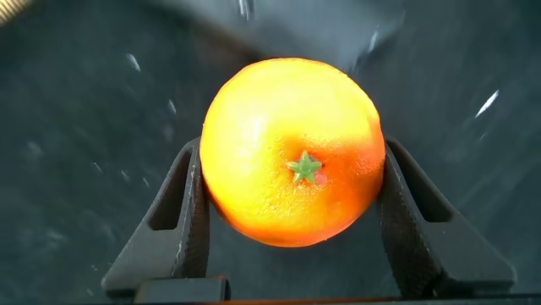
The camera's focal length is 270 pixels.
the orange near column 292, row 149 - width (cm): 6.6
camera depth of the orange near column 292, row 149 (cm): 8.2
